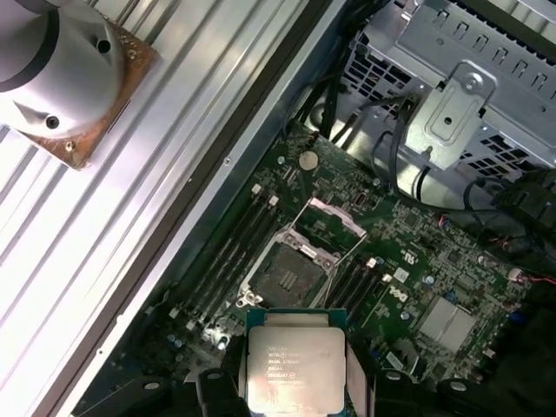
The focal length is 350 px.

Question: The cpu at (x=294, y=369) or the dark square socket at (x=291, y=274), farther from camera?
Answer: The dark square socket is more distant.

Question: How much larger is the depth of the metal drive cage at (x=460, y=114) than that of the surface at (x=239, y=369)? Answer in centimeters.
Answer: That's about 15.1 cm.

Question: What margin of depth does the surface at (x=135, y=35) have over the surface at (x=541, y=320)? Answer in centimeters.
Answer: 6.7 cm.

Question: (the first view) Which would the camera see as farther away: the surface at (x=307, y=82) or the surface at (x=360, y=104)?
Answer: Probably the surface at (x=360, y=104).

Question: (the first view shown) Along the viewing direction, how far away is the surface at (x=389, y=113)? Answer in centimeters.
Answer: The camera is 36.6 cm from the surface at (x=389, y=113).

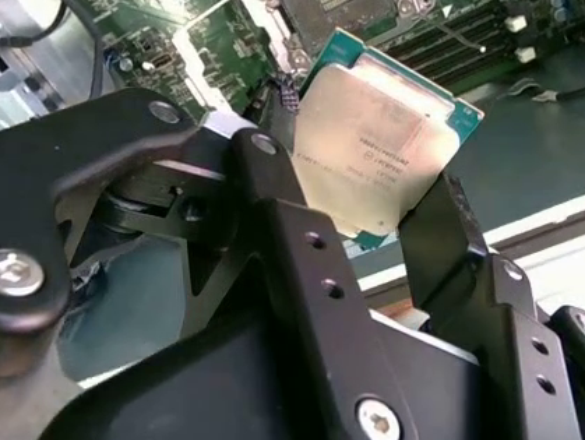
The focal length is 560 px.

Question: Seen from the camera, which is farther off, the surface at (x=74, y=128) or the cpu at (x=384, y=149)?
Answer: The cpu at (x=384, y=149) is further.

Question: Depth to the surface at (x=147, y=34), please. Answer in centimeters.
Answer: Looks like 33.5 cm.

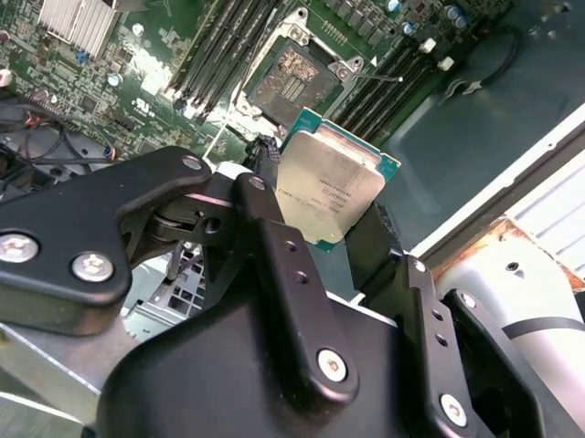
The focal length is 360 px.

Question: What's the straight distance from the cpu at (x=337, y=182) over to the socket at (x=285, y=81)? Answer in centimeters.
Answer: My estimate is 17.2 cm.

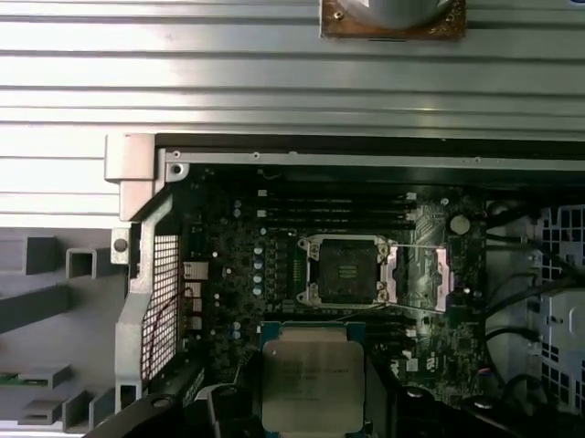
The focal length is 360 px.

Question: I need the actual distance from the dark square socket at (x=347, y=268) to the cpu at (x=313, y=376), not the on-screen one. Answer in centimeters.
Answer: The distance is about 22.6 cm.

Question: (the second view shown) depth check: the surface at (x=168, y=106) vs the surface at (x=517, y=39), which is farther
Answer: The more distant is the surface at (x=517, y=39).

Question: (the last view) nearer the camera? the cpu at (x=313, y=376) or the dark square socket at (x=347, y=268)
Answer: That's the cpu.

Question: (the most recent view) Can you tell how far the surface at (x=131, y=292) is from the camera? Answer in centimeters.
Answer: Its depth is about 23.8 cm.

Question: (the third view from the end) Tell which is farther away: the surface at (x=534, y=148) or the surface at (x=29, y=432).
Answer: The surface at (x=534, y=148).

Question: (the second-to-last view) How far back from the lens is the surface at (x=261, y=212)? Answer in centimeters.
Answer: About 10.1 cm.

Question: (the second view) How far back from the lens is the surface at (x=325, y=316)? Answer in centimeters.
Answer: It's 7.7 cm away.

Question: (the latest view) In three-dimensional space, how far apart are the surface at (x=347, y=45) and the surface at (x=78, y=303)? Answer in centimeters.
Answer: Straight line: 40.9 cm.

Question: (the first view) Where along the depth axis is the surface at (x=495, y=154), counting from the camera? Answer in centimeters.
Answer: The surface at (x=495, y=154) sits about 31.2 cm away.

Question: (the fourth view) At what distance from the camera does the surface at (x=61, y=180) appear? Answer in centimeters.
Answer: 39.7 cm or so.

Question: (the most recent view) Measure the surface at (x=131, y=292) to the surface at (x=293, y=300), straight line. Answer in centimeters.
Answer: My estimate is 17.6 cm.

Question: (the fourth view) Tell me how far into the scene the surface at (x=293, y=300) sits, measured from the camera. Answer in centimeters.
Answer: Approximately 37.2 cm.

